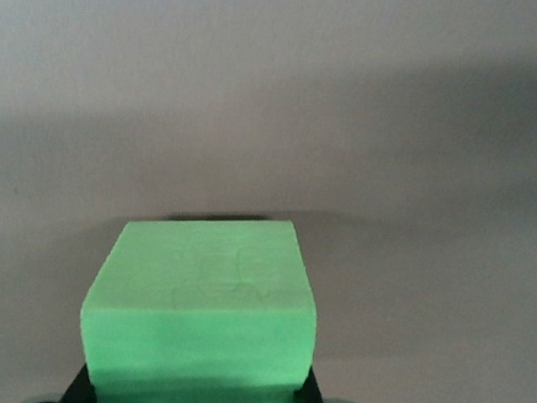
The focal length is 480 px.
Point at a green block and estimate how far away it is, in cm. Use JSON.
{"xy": [200, 318], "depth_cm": 11.8}
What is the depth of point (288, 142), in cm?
17.8
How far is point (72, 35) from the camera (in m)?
0.165
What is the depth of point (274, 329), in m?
0.119
